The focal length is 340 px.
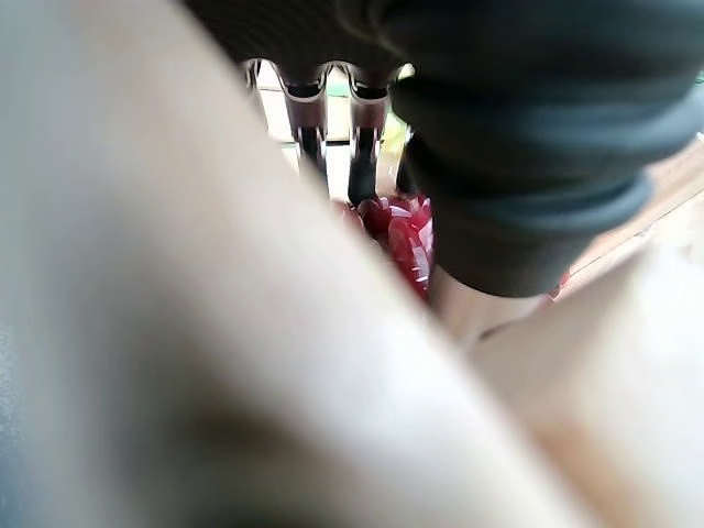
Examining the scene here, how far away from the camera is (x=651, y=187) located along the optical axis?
0.069 m

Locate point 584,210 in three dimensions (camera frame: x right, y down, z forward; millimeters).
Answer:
(44, -14, 67)

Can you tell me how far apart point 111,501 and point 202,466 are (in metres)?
0.016

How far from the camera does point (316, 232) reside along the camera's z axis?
3.14 inches

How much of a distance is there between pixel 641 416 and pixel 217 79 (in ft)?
0.419

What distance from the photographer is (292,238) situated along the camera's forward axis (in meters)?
0.080

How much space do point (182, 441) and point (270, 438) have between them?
0.017 m

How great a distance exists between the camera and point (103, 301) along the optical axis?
0.067m

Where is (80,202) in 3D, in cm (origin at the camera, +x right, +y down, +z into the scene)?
(-5.5, -1.6, 6.8)

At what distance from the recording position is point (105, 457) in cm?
6.3

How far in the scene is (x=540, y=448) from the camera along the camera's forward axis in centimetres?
7.5

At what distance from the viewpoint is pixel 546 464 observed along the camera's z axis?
0.074m

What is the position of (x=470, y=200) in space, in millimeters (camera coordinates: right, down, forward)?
(23, -17, 72)

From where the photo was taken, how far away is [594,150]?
61 mm

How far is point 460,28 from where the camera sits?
5.3 centimetres

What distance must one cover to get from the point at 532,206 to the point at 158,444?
0.279 feet

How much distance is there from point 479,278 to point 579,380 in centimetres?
3.2
